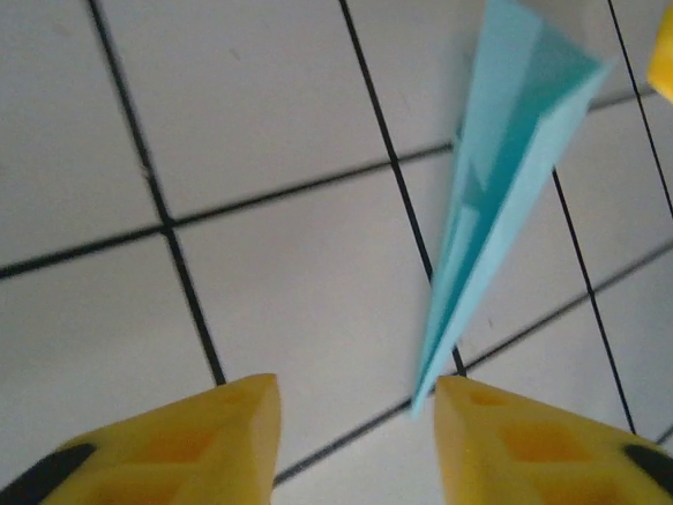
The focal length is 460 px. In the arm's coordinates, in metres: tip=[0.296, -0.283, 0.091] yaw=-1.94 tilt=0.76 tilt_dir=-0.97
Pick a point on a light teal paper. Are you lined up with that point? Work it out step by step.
Light teal paper: at (533, 88)
Spot straight below the gripper: (246, 353)
Error right in the image ≈ 0.151 m
Error up in the image ≈ 0.133 m
Image right, in the arm's axes = (cos(yaw), sin(yaw)) = (cos(-1.94), sin(-1.94)) = (-0.361, -0.933)
Image up, in the arm's axes = (-sin(yaw), cos(yaw)) = (0.933, -0.361)
Move = error right × image right + error up × image up = 0.151 × (-0.361, -0.933) + 0.133 × (0.933, -0.361) = (0.070, -0.189) m
Goal = tip + move = (0.296, -0.283) + (0.070, -0.189) = (0.366, -0.472) m
Distance to move = √(0.070² + (-0.189)²) = 0.202 m
Lined up (within 0.02 m)? 0.202 ≥ 0.02, so no
